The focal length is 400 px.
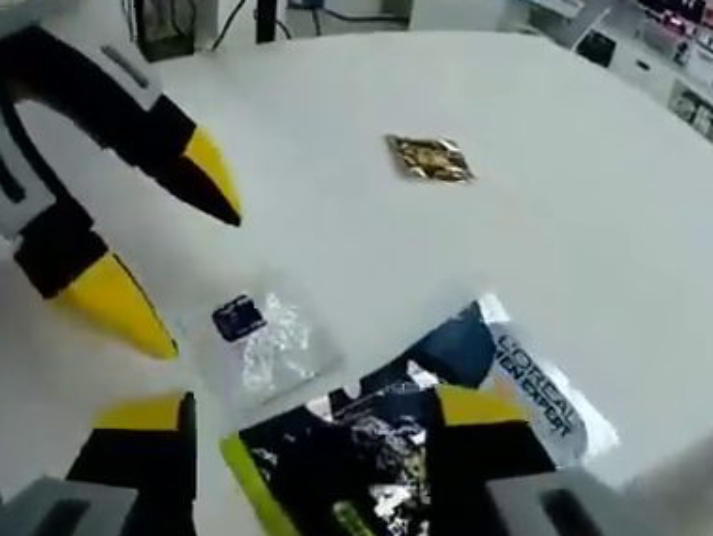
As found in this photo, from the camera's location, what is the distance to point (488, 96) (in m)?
0.444

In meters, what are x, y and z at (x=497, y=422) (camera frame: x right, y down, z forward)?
(0.035, 0.039, 0.089)

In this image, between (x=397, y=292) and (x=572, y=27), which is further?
(x=572, y=27)

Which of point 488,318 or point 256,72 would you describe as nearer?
point 488,318

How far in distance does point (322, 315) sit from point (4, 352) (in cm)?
17.5

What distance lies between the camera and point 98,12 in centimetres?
11.0

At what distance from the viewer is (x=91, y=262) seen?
0.105 m

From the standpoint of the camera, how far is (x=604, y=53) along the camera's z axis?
5.631 feet

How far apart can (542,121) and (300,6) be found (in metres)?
3.468

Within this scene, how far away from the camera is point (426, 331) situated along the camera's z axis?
8.00 inches

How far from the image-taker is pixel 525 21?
210.3 centimetres

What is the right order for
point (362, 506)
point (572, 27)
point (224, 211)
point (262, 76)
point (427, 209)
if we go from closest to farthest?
point (362, 506) → point (224, 211) → point (427, 209) → point (262, 76) → point (572, 27)

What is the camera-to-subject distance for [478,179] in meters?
0.308

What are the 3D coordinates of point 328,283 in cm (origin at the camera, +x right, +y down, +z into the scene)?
(-1.5, 0.8, 21.6)

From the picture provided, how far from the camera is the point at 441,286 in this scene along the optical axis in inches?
8.89

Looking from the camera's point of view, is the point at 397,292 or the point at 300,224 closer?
the point at 397,292

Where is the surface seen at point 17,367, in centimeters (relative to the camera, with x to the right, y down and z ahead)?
(-16.6, 5.8, 14.1)

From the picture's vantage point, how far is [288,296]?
0.206 meters

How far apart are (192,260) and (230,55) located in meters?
0.346

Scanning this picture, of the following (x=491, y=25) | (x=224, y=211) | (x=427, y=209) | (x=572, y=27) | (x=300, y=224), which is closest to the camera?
(x=224, y=211)

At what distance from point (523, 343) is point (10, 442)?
0.265 meters

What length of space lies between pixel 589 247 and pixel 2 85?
13.99 inches

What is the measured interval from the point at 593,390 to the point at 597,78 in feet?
2.594
